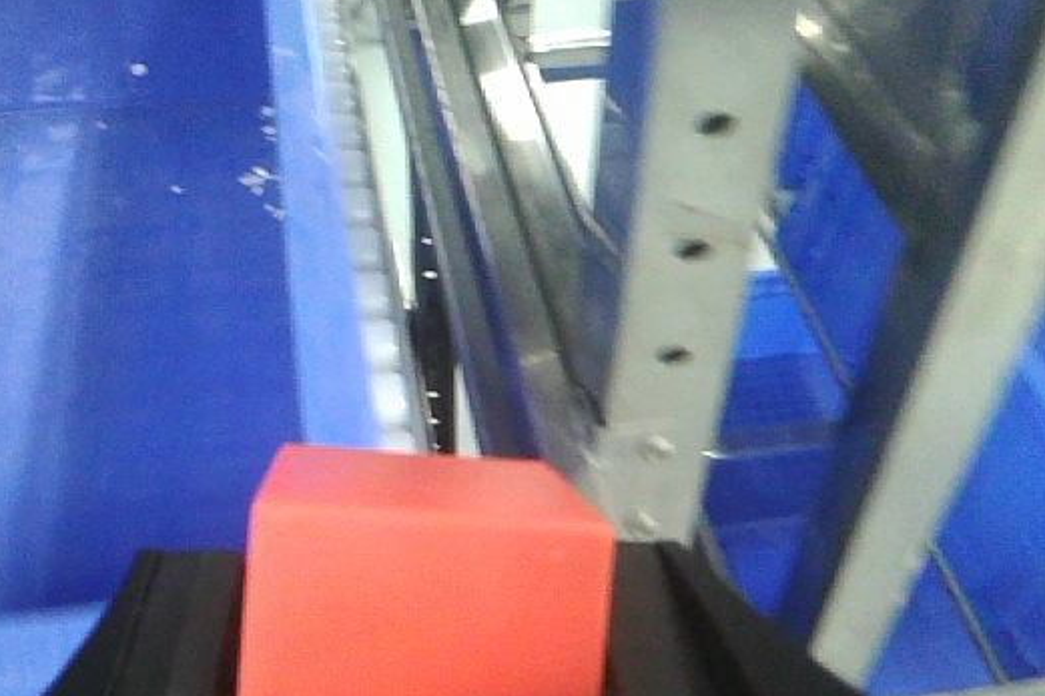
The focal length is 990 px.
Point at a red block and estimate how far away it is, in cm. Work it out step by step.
Pixel: (430, 592)
Opposite edges: (241, 649), (603, 672)
Apparent size = √((603 - 241)² + (672 - 649)²) = 363 px
Physical size ≈ 3.3 cm
Distance = focal length · physical size / apparent size = 990 · 3.3 / 363 = 9.0 cm
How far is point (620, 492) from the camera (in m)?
0.442
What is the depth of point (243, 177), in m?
0.582
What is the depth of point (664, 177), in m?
0.328
